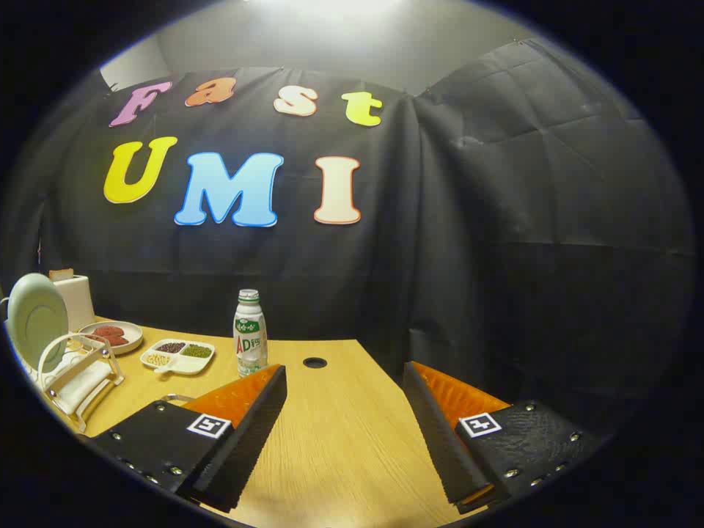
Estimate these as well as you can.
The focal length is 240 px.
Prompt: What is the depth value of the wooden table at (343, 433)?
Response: 0.233 metres

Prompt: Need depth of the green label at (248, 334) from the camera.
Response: 0.375 metres

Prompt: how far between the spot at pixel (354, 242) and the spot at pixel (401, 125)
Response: 0.736 metres

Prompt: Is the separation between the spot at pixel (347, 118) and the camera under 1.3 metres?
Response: yes

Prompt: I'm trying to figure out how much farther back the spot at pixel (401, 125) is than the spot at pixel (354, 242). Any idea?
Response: 0.131 metres

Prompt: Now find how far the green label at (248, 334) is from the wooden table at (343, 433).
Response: 0.246 metres

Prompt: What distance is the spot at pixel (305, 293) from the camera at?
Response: 0.765 metres

